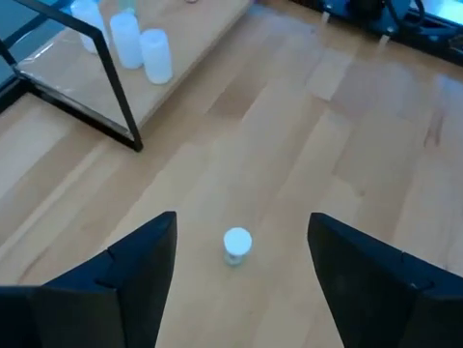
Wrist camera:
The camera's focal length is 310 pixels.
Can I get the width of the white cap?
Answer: roughly 1.0 inches
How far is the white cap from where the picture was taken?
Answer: roughly 11.7 inches
